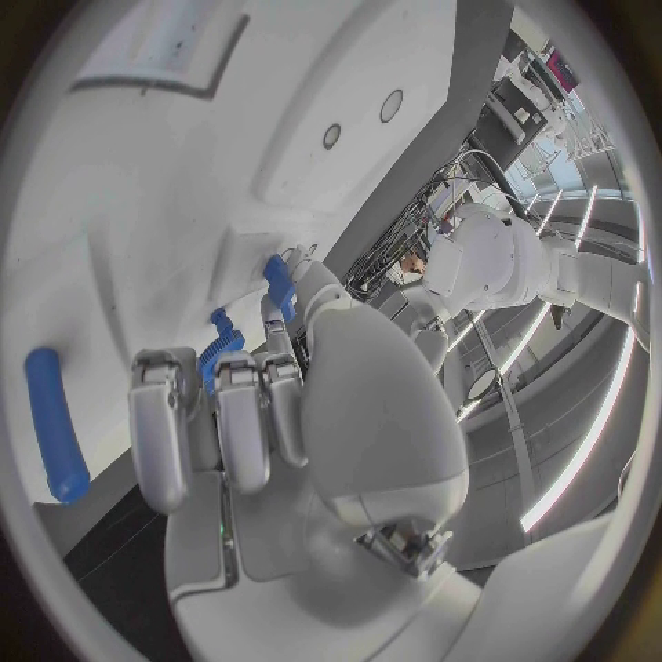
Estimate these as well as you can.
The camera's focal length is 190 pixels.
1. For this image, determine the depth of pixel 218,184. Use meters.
It's roughly 0.063 m from the lens.
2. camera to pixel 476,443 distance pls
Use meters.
Roughly 2.283 m from the viewpoint.
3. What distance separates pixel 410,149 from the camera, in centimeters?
Estimated at 17.6 cm.
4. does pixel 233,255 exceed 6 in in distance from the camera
No.
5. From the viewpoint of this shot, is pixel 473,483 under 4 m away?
Yes.
